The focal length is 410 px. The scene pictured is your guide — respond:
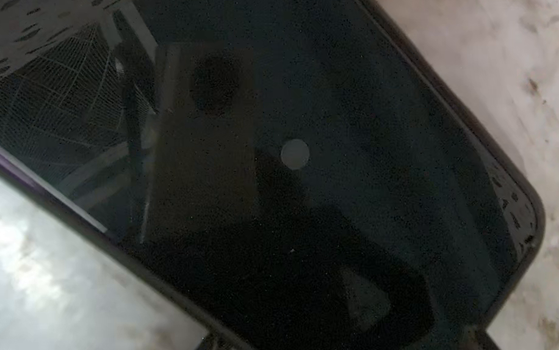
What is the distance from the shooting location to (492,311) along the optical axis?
109 mm

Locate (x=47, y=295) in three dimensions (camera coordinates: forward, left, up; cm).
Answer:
(10.0, 4.8, -2.3)

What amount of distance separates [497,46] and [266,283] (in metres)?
0.085

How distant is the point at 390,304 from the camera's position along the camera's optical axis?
0.337ft

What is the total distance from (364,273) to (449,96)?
46 mm

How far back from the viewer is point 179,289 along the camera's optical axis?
0.096 m

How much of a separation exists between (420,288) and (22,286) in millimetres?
89

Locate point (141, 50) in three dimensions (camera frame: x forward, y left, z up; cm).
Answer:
(8.6, 2.7, 2.4)

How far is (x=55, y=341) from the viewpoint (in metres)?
0.102

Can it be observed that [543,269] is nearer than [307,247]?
No

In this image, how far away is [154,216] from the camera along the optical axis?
0.092 meters

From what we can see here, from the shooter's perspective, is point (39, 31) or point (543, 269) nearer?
point (39, 31)

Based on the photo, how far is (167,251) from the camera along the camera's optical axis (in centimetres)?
9.4

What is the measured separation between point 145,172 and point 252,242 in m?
0.026

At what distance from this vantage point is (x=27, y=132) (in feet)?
0.285

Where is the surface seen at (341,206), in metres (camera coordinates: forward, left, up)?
(0.096, -0.015, -0.007)

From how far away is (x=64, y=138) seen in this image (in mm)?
88

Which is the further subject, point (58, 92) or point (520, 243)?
point (520, 243)

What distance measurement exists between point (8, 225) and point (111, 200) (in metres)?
0.023

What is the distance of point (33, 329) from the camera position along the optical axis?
0.101 meters

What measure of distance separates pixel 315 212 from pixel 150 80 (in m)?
0.044
